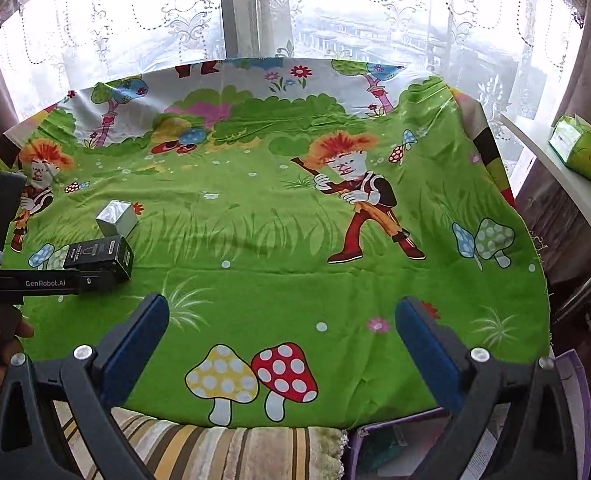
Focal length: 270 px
- true distance the spot at (x=463, y=131) to the spot at (x=193, y=201): 39.8 cm
- true distance the spot at (x=414, y=106) to the spot at (x=136, y=417): 54.7 cm
- true distance the spot at (x=288, y=342) to the spot at (x=244, y=274): 9.0 cm
- the spot at (x=136, y=417) camera distance: 16.5 cm
- the spot at (x=288, y=342) distance from viewpoint: 24.1 cm
- more distant of the spot at (x=508, y=316) / the spot at (x=193, y=201): the spot at (x=193, y=201)
- extra camera distance the spot at (x=414, y=106) compared to the spot at (x=463, y=131): 8.0 cm
